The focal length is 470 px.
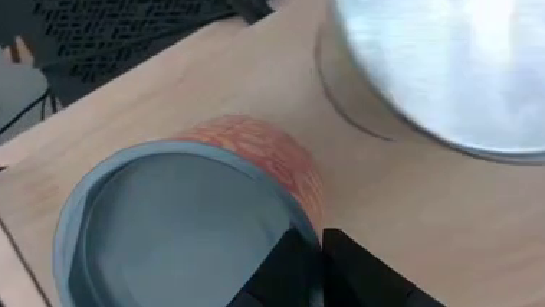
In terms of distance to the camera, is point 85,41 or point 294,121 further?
point 85,41

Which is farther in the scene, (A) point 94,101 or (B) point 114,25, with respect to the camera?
(B) point 114,25

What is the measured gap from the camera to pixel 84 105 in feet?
0.978

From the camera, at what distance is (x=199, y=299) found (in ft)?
0.384

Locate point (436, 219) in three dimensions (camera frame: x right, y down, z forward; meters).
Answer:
(0.060, 0.024, 0.170)

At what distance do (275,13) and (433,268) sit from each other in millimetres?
110

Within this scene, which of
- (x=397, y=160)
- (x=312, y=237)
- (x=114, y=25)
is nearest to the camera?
(x=312, y=237)

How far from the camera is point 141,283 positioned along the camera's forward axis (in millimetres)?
117

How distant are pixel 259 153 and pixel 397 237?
3.11 inches

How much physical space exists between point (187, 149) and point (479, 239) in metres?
0.122

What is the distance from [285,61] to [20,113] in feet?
3.717

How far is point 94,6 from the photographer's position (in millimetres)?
585

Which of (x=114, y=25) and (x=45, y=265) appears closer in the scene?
(x=45, y=265)

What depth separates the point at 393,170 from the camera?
17.0 centimetres

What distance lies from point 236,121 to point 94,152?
2.38 inches

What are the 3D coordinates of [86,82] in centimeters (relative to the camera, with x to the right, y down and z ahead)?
(-23.4, -8.8, 58.9)

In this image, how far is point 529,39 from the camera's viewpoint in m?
0.077

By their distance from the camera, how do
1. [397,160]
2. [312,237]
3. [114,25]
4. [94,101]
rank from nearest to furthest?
[312,237]
[397,160]
[94,101]
[114,25]

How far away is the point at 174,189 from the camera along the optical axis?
0.113 metres

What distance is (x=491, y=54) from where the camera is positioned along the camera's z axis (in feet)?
0.254

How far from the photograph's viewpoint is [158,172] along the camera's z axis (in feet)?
0.367

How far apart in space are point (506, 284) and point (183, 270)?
12.3 centimetres

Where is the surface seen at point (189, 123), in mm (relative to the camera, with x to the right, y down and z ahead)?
(-31, -11, 175)
